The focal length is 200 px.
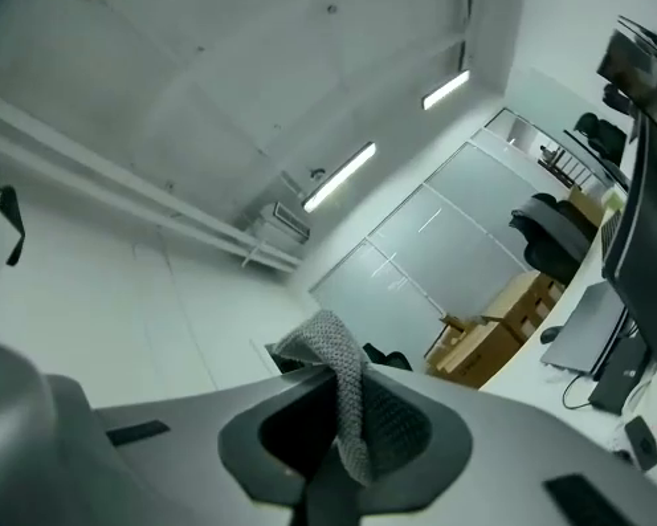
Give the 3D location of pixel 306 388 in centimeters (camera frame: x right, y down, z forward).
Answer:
(-0.9, 4.8, 6.9)

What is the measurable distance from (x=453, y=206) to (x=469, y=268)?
0.904m

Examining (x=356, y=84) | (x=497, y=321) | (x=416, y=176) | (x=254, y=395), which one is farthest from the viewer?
(x=416, y=176)

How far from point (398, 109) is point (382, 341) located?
12.408 feet

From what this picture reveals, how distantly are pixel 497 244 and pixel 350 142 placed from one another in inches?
104.54

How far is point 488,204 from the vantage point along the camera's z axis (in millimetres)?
2231

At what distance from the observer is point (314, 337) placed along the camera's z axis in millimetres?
92

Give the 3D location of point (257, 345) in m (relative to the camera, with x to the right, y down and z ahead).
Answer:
(-0.619, 0.702, 1.632)

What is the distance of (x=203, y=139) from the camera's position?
1745mm

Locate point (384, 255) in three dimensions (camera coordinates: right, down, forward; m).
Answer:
(0.769, -0.111, 2.672)

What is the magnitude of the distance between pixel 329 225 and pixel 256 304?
1623mm

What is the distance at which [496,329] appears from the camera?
139.7cm

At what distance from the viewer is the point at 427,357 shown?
1.970m

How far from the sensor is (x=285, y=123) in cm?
216.7

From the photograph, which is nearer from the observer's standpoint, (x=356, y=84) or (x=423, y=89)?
(x=356, y=84)

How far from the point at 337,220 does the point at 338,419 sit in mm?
3095

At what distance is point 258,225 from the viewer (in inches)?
98.99

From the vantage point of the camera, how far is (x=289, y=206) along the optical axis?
3.213m

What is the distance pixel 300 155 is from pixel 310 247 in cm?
135.9

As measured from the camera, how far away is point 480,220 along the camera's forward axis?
2242 millimetres

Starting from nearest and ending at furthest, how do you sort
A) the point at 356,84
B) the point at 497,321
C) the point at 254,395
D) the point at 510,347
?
1. the point at 254,395
2. the point at 510,347
3. the point at 497,321
4. the point at 356,84

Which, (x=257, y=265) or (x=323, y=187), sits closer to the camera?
(x=323, y=187)
